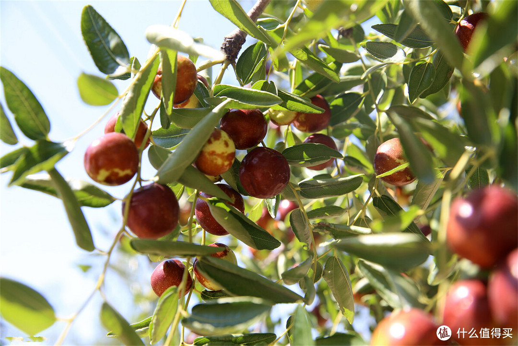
distance camera to the jujube fruit at (153, 211) ... 27 centimeters
distance camera to the green leaf at (245, 281) ... 27 centimeters
distance camera to the narrow green leaf at (76, 185) ... 28 centimeters
distance camera to the spot at (418, 88) ... 35 centimeters
distance camera to the spot at (454, 148) ... 24 centimeters
distance camera to the spot at (132, 109) ... 28 centimeters
